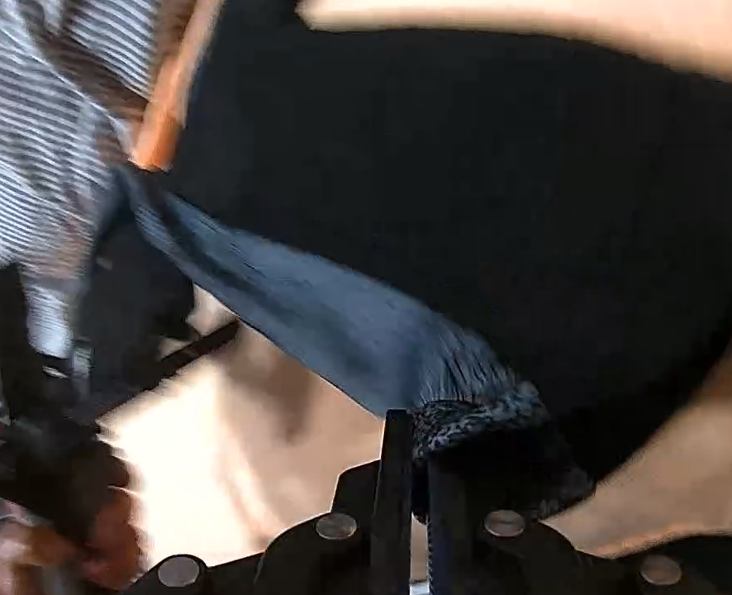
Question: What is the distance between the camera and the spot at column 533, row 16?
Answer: 14.4 cm.

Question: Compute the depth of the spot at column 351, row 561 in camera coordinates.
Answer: 7.1 cm.

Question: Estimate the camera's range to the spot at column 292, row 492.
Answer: 30.0 cm.

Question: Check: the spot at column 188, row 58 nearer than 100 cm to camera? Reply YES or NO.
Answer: YES.

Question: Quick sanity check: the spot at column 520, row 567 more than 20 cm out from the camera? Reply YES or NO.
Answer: NO.

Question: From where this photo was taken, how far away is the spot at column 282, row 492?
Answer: 30.9 cm.

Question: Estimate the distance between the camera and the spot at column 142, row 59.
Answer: 42.8 cm.

